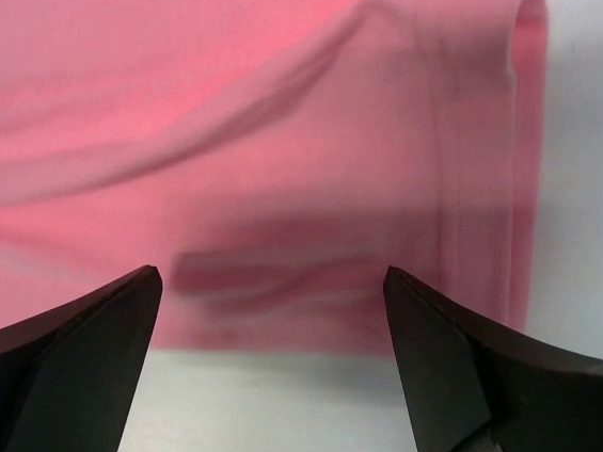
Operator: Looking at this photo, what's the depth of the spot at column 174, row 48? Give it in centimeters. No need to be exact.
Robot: approximately 14 cm
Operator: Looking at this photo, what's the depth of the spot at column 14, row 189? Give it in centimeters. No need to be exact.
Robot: approximately 17 cm
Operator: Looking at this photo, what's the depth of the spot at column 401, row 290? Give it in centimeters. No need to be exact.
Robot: approximately 13 cm
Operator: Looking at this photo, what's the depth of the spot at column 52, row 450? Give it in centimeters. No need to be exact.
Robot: approximately 8 cm
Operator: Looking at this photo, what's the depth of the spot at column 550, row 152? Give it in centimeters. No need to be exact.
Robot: approximately 13 cm
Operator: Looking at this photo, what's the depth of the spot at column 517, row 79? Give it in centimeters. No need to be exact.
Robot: approximately 12 cm
